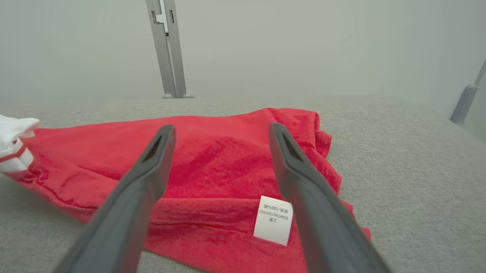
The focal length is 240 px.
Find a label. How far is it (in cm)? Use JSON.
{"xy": [273, 220], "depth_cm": 18.4}
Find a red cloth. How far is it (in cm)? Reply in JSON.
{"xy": [214, 165], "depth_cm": 23.7}
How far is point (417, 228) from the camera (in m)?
0.20
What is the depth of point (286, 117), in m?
0.31
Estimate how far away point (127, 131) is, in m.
0.29
